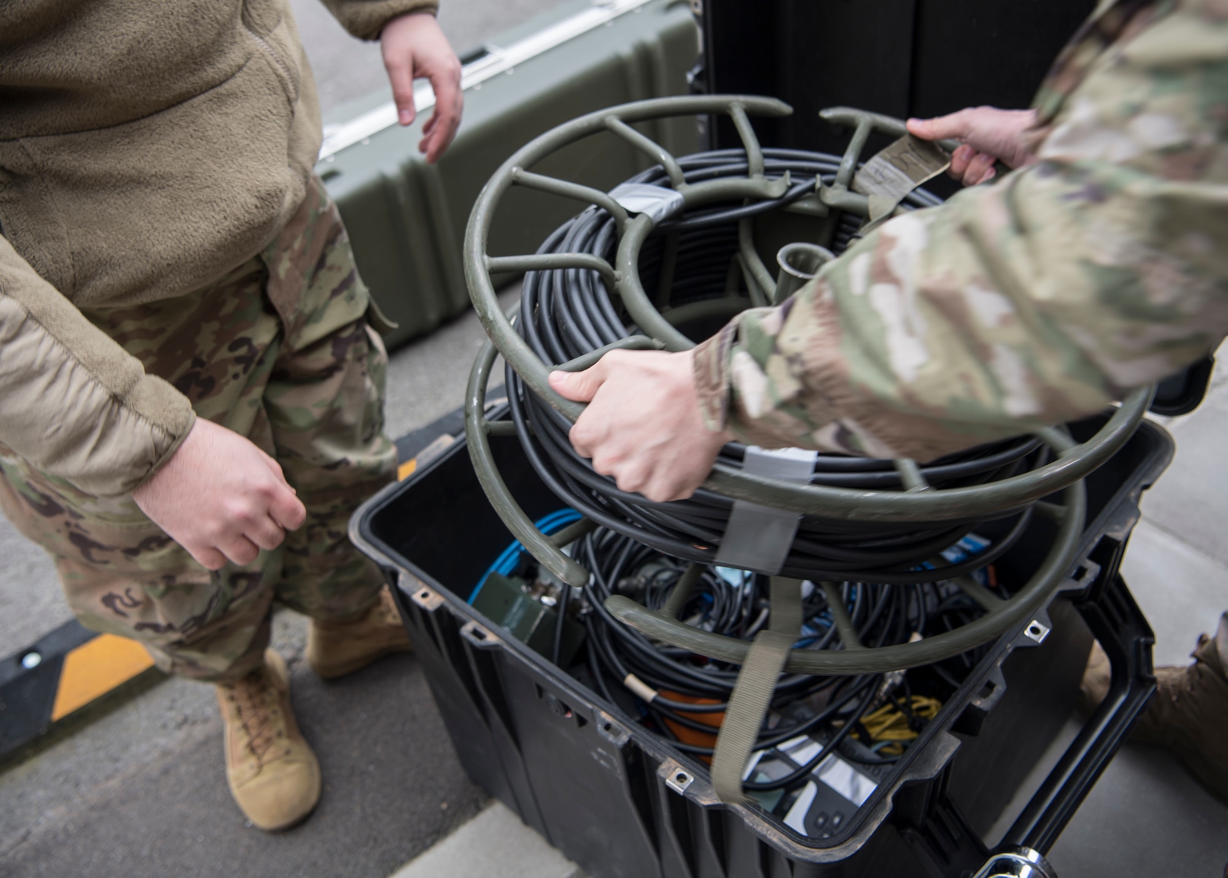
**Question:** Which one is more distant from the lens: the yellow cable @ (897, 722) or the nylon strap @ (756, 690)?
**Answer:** the yellow cable

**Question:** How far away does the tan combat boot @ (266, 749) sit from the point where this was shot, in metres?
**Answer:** 1.219 metres

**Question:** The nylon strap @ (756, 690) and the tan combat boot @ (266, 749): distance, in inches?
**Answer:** 25.6 inches

